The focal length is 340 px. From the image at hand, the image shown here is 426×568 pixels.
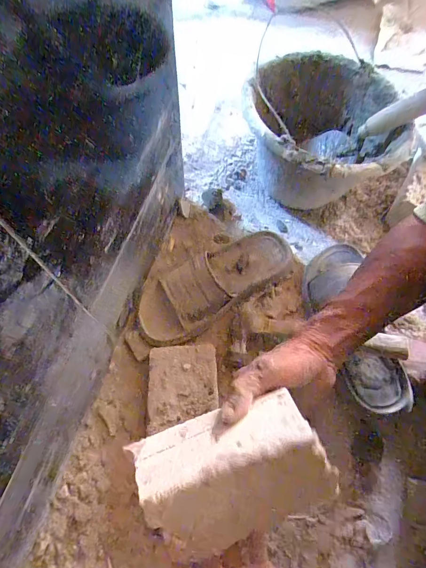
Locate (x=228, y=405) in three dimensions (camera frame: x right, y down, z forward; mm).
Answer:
(13, 99, 280)

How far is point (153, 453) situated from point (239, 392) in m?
0.09

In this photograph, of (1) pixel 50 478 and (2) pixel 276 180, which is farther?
(2) pixel 276 180

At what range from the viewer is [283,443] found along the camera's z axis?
0.791 ft

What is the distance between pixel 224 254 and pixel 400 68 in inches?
30.74

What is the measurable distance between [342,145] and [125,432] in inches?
22.90

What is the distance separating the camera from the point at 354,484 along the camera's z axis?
461 mm

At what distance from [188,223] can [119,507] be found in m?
0.44

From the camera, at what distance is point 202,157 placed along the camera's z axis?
2.258ft

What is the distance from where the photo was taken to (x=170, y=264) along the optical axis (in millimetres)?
591

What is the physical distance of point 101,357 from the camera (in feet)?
1.58

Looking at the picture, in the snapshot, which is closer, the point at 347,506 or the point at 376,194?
the point at 347,506

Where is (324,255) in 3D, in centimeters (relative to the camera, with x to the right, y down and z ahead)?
(18.2, -4.6, 55.6)

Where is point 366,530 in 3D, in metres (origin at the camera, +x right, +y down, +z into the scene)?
(0.196, 0.315, 0.436)

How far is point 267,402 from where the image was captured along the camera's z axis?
11.23 inches

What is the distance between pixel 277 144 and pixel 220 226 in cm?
18.8

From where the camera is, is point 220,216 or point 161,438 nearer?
point 161,438

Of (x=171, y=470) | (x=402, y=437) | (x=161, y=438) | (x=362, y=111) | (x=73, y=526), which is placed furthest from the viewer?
(x=362, y=111)

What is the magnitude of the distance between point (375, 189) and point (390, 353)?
0.35 meters

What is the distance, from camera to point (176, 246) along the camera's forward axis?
0.60 m

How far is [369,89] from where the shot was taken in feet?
1.91

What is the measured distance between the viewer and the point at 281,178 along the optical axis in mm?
623

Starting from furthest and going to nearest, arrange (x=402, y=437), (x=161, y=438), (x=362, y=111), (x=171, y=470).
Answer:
(x=362, y=111) → (x=402, y=437) → (x=161, y=438) → (x=171, y=470)
